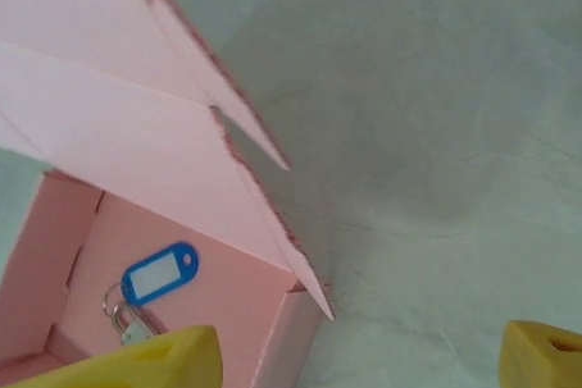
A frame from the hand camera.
The padlock at [130, 322] and the paper box at [78, 71]: which one is farther from the gripper's fingertips?
A: the paper box B: the padlock
Answer:
B: the padlock
Direction to move the blue plastic key tag at [169, 269] so it's aligned with the gripper (right/left, image frame)?
A: right B: left
Answer:
A: right
The paper box at [78, 71] stays put while the blue plastic key tag at [169, 269] is moved to it. Is that move closer to the camera or farther from the camera?
A: farther B: closer
Answer:
B: closer
